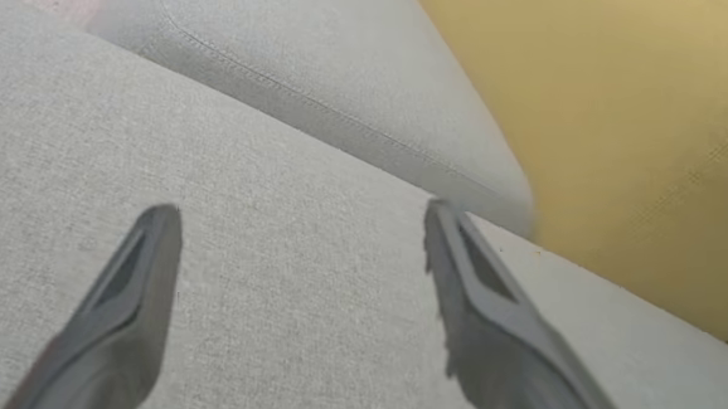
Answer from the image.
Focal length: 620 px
1. The point at (661, 188) and the point at (74, 254): which one is nearer to the camera? Tell me briefly.
The point at (74, 254), I think.
2. The point at (515, 29) and the point at (727, 179): which one is nearer to the camera? Tell me briefly.
The point at (727, 179), I think.
3. The point at (396, 54) and the point at (496, 9): which one is nearer to the camera? Tell me briefly.
The point at (396, 54), I think.
4. Need depth of the point at (95, 147) from the camera. Answer in inches. Tell me briefly.
12.0 inches or so.
5. Let me check the distance from the point at (515, 29) to the point at (661, 188). Answer in inches. Tell me briefly.
The distance is about 18.4 inches.
6. Distance of the point at (496, 9) relative to the point at (95, 147)? Answer in inches. Tell me briefly.
Approximately 40.8 inches.
